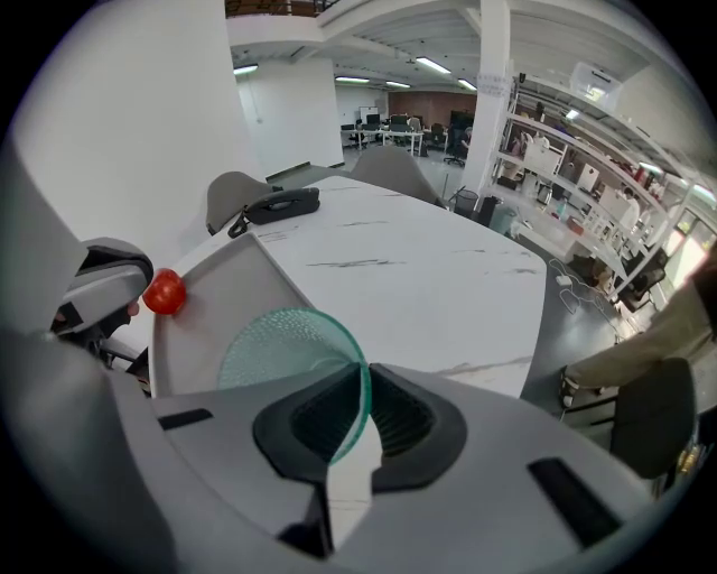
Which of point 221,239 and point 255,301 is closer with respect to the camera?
point 255,301

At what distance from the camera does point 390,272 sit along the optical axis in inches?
10.14

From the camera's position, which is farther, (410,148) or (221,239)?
(410,148)

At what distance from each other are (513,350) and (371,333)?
188mm

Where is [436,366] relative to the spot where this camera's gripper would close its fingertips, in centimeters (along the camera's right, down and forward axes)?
(8.9, 4.2, 6.1)

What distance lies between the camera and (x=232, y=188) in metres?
0.851

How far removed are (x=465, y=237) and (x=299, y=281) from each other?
32.6cm

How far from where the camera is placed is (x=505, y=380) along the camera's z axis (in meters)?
0.144

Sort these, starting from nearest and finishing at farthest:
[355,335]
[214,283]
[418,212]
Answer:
1. [355,335]
2. [214,283]
3. [418,212]

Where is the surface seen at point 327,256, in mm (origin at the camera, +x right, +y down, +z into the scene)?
(-63, -45, 292)

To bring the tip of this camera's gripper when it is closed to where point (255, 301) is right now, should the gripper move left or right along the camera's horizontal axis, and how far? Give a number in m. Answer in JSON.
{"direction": "left", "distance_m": 0.153}

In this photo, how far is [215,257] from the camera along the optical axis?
11.03 inches

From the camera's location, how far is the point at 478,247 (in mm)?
285

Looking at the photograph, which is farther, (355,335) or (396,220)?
(396,220)

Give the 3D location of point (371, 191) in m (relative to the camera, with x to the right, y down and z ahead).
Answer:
(0.024, -0.265, 0.459)

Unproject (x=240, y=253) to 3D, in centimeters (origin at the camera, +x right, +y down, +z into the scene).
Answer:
(-25.4, -5.7, 30.1)

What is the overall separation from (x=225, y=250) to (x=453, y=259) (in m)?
0.443

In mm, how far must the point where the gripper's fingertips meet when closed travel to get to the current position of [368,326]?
99

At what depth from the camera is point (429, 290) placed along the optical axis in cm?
23.2

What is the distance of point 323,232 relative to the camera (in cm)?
33.9

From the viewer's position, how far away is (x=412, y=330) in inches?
7.77

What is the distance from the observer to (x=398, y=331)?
0.198m

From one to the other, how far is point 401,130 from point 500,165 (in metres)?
4.251

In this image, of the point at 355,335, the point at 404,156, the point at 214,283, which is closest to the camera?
the point at 355,335

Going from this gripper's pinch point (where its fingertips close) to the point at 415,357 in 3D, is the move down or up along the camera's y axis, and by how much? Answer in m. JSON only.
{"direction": "down", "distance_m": 0.033}

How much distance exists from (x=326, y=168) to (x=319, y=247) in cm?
392.4

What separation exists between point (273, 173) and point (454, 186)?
3.787m
